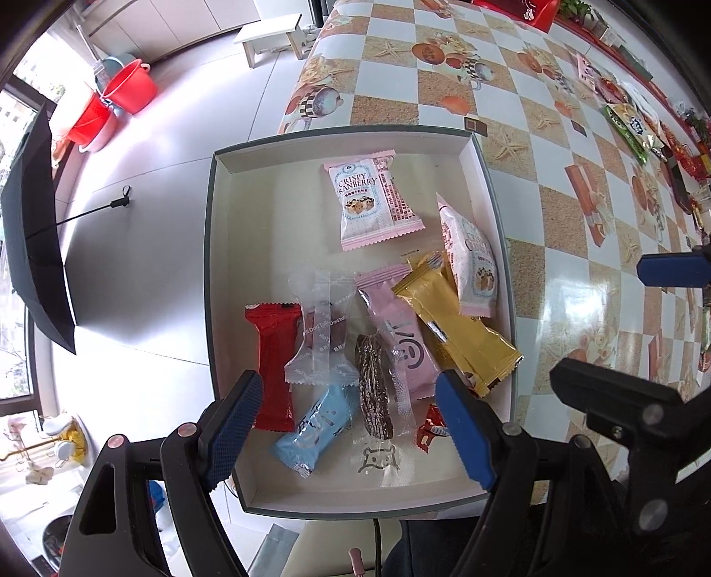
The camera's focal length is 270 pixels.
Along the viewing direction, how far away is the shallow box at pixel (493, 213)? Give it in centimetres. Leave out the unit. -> 17.5
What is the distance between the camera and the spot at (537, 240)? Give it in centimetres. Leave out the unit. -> 20.4
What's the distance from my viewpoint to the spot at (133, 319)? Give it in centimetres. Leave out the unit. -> 86.1
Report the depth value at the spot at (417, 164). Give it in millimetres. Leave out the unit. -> 207
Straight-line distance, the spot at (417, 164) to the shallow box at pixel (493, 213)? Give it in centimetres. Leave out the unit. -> 7.8
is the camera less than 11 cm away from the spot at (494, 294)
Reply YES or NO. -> NO
